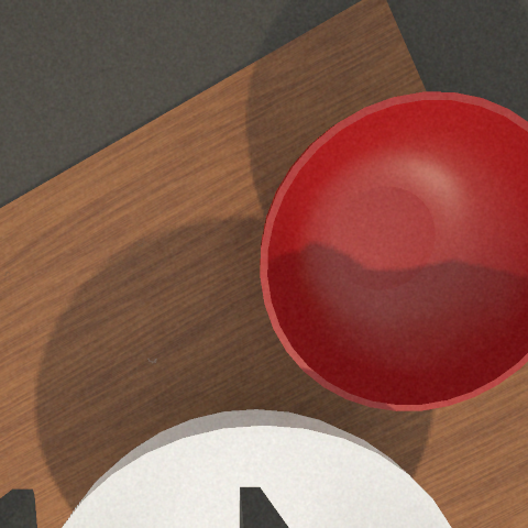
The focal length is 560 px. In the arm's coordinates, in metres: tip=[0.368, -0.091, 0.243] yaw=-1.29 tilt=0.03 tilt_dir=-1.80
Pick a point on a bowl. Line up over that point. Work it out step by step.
Bowl: at (420, 251)
Going straight down, the gripper lands at: (175, 279)
Gap right in the picture ~ 0.125 m
Gap up in the picture ~ 0.014 m
Picture right, in the arm's axes = (cos(yaw), sin(yaw)) = (cos(-1.29), sin(-1.29)) = (0.277, -0.961)
Picture up, in the arm's axes = (-sin(yaw), cos(yaw)) = (0.961, 0.277)
Move = gap right * picture right + gap up * picture up = 0.125 * (0.277, -0.961) + 0.014 * (0.961, 0.277) = (0.048, -0.116) m
Target = tip + move = (0.368, -0.091) + (0.048, -0.116) = (0.416, -0.207) m
Distance to move = sqrt(0.048**2 + (-0.116)**2) = 0.126 m
Lined up before moving (within 0.02 m)? 0.126 >= 0.02, so no
